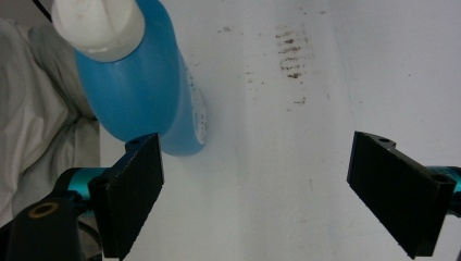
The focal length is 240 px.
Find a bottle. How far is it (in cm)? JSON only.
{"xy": [145, 98], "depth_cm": 11.7}
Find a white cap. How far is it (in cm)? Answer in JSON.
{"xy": [100, 24], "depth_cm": 9.0}
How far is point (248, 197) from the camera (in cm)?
26.4
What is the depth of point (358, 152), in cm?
9.5
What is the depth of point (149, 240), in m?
0.257
